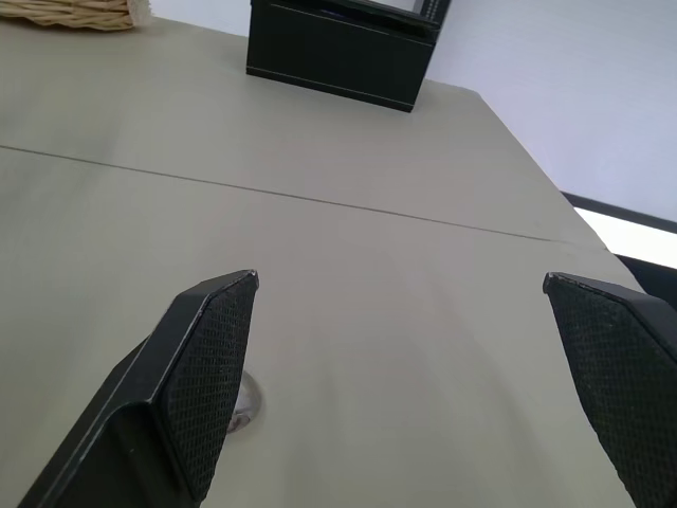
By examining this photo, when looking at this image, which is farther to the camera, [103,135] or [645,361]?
[103,135]

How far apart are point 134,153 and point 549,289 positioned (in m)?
0.287

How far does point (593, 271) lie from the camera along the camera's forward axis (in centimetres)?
32.4

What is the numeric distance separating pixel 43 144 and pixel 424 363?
27.9 cm

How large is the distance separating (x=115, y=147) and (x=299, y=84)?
0.251 m

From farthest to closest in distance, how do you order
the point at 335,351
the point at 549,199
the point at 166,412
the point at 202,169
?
1. the point at 549,199
2. the point at 202,169
3. the point at 335,351
4. the point at 166,412

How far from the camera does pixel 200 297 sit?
0.075m

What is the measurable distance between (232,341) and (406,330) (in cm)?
14.6

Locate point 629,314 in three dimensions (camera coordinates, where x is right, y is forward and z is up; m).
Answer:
(0.050, 0.071, -0.010)

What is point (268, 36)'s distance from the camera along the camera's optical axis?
1.450 ft

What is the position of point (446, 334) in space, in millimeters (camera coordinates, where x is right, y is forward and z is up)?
(58, 218, -42)

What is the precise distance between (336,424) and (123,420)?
0.121 metres

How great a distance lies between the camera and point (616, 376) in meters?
0.074

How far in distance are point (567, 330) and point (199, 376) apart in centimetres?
7.6

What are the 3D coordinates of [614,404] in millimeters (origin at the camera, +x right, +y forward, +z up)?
(50, 74, -27)

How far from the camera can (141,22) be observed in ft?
1.657

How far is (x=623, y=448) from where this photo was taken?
0.236 ft

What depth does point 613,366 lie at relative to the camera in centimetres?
7.5

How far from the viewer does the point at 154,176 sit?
28.0cm

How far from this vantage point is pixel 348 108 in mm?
488

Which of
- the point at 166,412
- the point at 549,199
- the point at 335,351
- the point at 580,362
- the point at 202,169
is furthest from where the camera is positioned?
the point at 549,199

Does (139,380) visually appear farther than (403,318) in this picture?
No

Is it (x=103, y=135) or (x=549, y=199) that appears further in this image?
(x=549, y=199)
